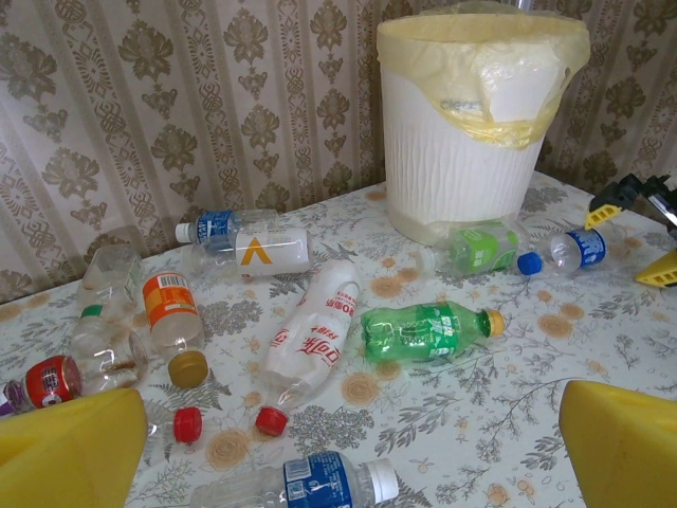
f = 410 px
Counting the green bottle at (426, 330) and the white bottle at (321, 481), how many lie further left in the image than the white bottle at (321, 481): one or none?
none
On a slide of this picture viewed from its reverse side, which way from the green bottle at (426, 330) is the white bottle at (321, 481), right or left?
right
